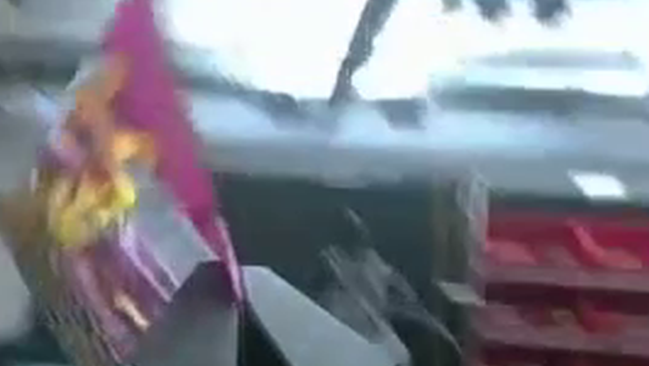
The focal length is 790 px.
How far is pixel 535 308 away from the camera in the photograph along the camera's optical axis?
4108mm

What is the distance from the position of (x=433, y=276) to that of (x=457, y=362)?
475 millimetres

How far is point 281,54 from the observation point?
13.819ft

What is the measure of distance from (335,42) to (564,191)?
4.868 ft

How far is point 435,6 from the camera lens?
4087 mm

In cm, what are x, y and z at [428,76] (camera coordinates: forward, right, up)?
(455.4, 54.6, 58.8)

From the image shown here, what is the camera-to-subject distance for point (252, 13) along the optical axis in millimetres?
3888

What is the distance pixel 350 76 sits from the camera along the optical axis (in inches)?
172.86

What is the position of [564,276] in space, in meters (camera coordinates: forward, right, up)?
(4.147, 1.129, -0.453)

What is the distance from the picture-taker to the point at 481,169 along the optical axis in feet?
15.175

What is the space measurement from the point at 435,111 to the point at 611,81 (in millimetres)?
921

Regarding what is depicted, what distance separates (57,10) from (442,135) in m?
2.248

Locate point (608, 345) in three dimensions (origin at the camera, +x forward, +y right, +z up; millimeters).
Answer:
(3819, 1219, -714)

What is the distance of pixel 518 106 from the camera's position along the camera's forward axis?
4725 mm

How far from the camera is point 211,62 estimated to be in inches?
163.19

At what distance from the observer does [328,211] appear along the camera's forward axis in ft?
14.563

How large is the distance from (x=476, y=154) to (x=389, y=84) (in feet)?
2.050

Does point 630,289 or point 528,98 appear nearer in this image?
point 630,289

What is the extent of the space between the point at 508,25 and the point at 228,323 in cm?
434.7
